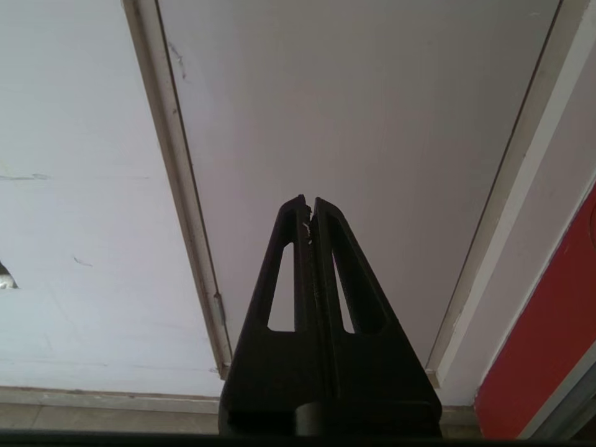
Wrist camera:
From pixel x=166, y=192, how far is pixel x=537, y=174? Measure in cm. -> About 58.2cm.
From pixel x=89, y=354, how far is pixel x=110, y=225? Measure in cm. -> About 48.2cm.
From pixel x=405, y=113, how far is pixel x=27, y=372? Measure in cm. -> About 119.1cm.
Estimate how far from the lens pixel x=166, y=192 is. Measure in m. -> About 0.667m.
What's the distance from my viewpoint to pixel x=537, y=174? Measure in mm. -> About 628mm.
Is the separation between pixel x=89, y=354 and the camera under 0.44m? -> Nope.
